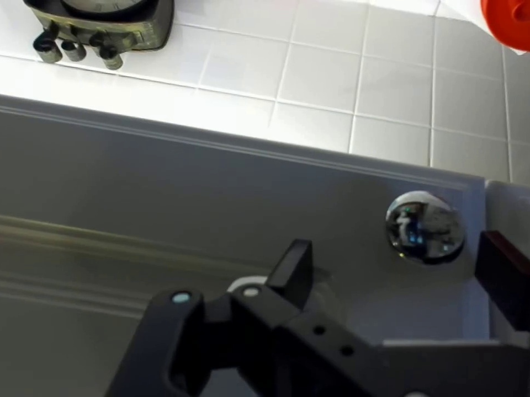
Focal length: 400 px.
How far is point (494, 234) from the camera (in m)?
0.152
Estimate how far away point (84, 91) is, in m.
0.566
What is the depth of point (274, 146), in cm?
18.1
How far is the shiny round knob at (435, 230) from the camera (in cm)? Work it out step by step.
Actual span ≈ 3.3 cm
Edges: (386, 215), (464, 239)
Span in the image = √((464 − 386)² + (239 − 215)²) = 82 px
Depth = focal length × actual span ÷ span in the image = 400 × 3.3 ÷ 82 = 16.1 cm
